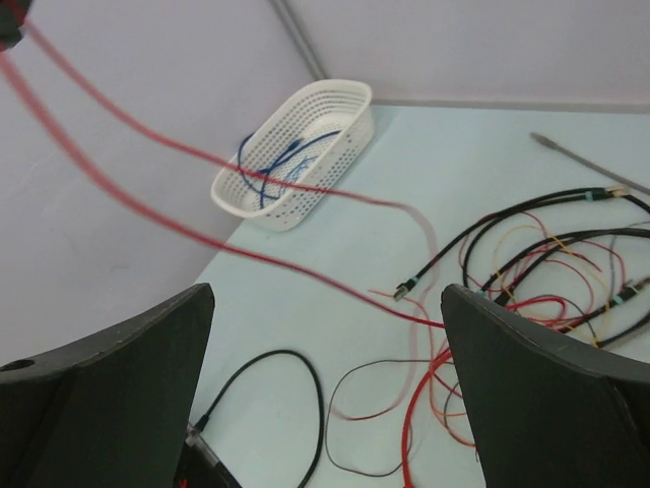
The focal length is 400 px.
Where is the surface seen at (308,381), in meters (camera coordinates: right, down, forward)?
(-0.029, 0.187, 0.548)

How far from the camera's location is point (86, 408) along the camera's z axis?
0.239 feet

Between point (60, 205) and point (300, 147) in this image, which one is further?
point (300, 147)

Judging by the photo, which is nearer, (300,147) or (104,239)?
(104,239)

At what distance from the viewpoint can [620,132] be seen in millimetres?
540

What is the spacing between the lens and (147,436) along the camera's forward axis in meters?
0.097

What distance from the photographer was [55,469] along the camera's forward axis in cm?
6.8

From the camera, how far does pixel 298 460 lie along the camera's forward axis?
49.1cm

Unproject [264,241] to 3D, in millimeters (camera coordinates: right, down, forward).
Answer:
(-126, -10, 772)

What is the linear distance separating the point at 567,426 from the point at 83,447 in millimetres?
88

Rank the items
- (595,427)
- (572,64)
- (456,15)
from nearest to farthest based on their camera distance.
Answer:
(595,427), (572,64), (456,15)

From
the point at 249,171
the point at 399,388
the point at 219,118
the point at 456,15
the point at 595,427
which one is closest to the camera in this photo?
the point at 595,427

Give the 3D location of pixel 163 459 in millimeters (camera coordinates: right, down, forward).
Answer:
(-45, 57, 105)

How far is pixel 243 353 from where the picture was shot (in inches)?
24.98

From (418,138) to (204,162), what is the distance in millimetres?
426

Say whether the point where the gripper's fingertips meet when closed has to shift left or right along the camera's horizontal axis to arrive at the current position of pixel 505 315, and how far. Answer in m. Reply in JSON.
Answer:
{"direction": "right", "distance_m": 0.048}

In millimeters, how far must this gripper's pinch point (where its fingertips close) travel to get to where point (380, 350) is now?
399

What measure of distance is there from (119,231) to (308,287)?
374 mm

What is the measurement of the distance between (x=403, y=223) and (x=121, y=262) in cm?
52.8

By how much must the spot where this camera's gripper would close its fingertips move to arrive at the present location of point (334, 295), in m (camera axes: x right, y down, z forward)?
(0.009, 0.058, 0.465)

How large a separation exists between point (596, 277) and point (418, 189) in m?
0.292

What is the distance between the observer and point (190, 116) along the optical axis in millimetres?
761

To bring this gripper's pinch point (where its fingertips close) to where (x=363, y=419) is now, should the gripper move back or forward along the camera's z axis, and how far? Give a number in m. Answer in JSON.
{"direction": "forward", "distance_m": 0.333}

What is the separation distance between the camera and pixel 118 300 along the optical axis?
2.499ft

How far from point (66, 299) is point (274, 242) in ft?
1.250

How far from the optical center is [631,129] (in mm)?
535

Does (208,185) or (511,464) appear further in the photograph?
(208,185)
